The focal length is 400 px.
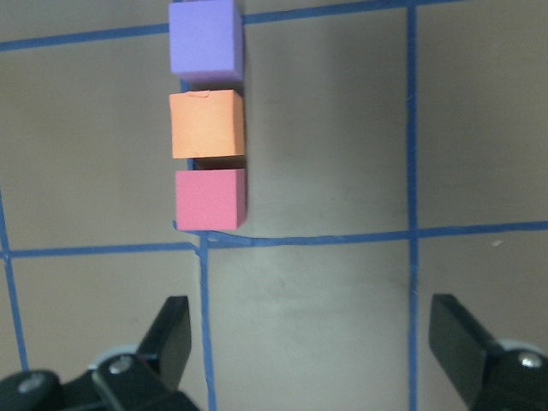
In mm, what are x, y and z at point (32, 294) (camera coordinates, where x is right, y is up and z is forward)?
(-300, -110, 481)

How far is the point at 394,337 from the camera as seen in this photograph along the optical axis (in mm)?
460

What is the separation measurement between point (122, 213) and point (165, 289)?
0.101 meters

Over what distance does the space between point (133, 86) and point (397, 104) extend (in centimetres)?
28.5

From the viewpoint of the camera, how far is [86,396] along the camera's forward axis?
9.5 cm

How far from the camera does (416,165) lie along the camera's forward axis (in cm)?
42.9

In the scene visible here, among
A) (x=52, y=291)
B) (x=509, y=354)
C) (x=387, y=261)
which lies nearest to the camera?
(x=509, y=354)

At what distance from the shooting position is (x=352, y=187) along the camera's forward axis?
0.437 m

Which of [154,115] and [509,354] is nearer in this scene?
[509,354]

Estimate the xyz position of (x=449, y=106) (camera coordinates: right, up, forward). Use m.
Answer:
(0.176, 0.102, 0.418)

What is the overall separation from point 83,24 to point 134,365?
442mm

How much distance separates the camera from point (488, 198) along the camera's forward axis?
429 millimetres

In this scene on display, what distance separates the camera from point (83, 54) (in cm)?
43.5

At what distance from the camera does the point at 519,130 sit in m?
0.416

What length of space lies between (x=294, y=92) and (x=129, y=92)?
18.1cm

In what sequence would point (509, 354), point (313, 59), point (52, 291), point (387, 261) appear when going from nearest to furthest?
point (509, 354) < point (313, 59) < point (387, 261) < point (52, 291)

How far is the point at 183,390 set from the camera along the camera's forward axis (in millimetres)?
486

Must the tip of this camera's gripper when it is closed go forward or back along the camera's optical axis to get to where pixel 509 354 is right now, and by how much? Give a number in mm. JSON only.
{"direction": "back", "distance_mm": 58}

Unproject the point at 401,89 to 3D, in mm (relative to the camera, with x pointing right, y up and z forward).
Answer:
(125, 120, 418)

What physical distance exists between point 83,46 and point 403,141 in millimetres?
360

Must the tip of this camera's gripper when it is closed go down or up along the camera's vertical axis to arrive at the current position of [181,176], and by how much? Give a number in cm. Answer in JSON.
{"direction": "up", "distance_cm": 6.5}

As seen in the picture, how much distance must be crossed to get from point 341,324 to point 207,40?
1.090 ft

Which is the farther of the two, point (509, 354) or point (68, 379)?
point (68, 379)

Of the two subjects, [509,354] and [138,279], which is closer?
[509,354]

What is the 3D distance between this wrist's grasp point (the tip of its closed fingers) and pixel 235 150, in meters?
0.250

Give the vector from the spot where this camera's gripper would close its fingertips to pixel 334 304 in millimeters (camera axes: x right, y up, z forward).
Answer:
(50, -76, 299)

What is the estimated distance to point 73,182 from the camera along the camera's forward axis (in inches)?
18.02
